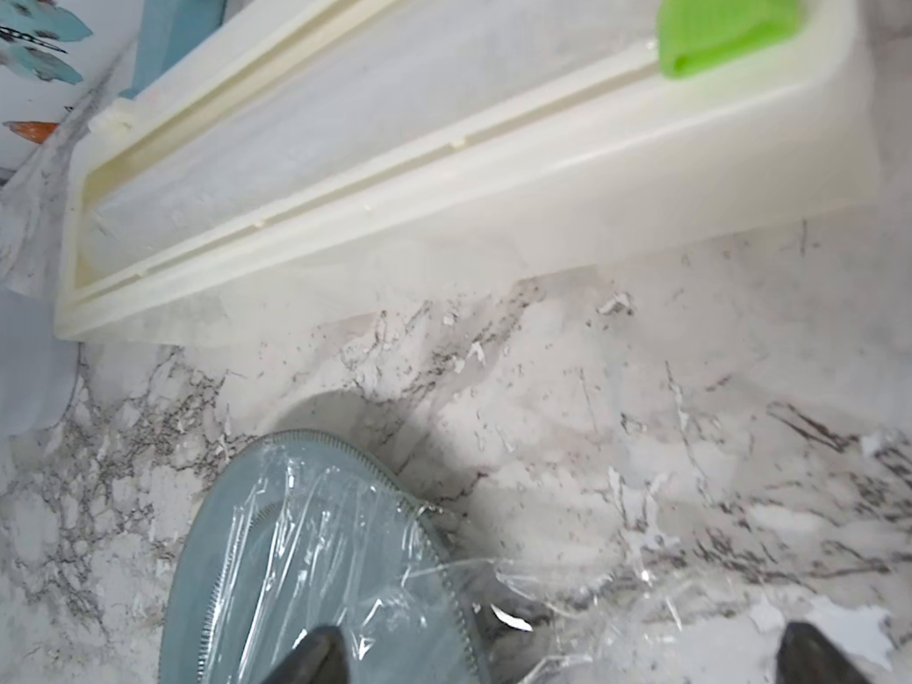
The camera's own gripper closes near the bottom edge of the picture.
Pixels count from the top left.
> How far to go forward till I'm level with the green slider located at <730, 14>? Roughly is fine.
0.04 m in the pointing direction.
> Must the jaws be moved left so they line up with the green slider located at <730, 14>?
No.
